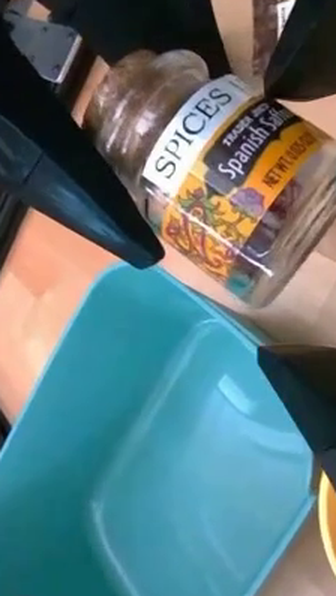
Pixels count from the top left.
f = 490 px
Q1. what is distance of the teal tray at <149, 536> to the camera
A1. 300 mm.

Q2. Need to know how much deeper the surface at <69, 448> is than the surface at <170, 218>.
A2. 200 mm.

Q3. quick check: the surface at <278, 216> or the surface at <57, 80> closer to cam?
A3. The surface at <278, 216>.

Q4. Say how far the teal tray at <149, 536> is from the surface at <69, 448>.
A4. 72 mm.

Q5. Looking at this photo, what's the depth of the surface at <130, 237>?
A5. 103 mm.

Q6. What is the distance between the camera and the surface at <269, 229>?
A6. 95 mm.

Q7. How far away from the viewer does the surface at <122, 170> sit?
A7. 103 mm.

